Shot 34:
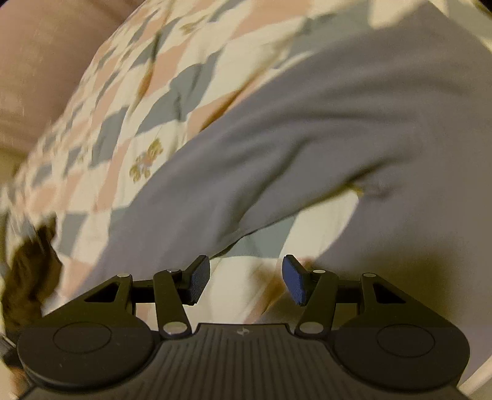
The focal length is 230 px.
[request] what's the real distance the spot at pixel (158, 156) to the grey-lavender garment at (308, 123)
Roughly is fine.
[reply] 23 cm.
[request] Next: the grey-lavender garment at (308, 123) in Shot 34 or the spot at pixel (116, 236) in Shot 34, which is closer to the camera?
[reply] The grey-lavender garment at (308, 123) in Shot 34.
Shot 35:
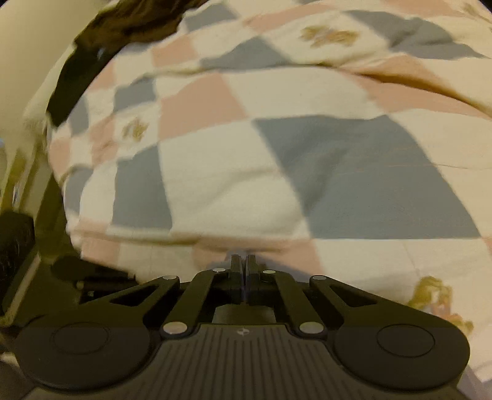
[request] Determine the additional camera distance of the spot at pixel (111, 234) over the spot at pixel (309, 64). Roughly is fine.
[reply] 5 cm.
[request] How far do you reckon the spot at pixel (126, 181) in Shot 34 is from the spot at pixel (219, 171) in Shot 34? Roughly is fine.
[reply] 21 cm.
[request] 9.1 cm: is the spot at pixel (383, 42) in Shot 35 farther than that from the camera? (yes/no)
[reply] Yes.
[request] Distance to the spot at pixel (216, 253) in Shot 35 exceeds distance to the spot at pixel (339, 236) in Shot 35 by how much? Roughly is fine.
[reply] 5 cm.
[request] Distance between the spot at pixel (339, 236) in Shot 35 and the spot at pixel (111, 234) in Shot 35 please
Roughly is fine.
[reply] 29 cm.
